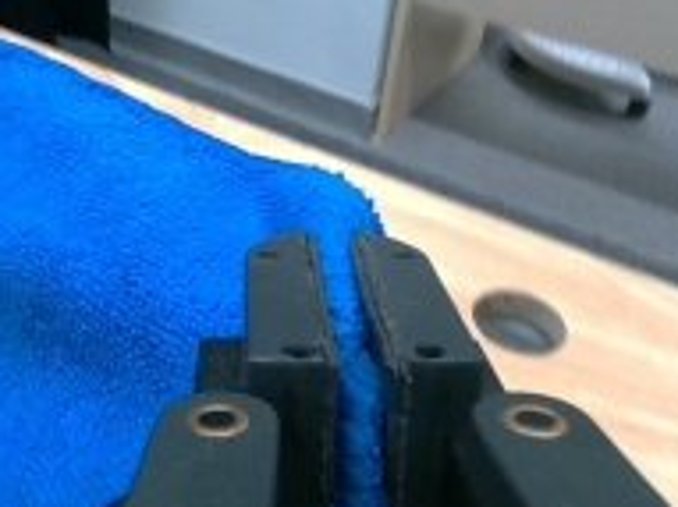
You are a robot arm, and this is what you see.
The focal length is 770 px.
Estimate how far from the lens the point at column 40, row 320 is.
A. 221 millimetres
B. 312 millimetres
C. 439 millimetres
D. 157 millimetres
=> D
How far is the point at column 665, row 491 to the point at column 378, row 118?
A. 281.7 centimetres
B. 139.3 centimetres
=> B
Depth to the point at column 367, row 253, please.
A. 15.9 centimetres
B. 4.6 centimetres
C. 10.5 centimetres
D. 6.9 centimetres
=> C
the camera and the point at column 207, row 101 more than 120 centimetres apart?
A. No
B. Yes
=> B
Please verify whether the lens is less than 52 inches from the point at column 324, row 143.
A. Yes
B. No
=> B
